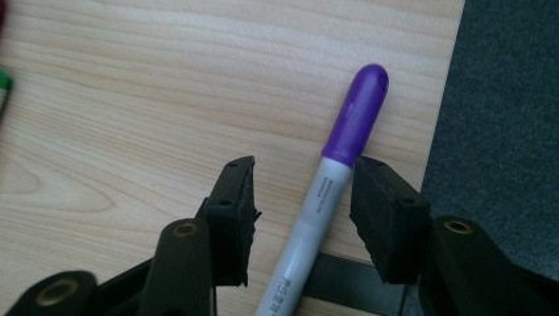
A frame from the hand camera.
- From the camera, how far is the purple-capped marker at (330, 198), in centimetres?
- 12.9 centimetres
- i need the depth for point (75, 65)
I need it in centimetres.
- 14.8 centimetres
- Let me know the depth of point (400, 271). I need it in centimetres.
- 7.4 centimetres
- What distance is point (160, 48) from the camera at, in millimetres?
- 147 millimetres
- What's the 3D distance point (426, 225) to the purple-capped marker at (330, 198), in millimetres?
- 60 millimetres
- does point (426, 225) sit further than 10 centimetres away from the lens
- No
